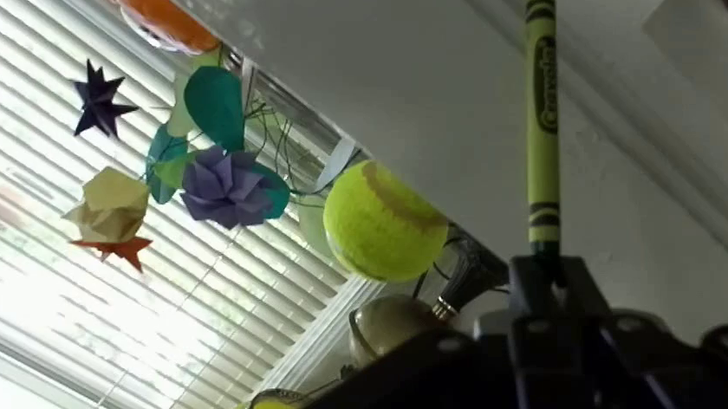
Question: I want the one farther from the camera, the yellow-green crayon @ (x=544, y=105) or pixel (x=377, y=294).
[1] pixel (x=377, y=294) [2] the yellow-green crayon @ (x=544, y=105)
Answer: 1

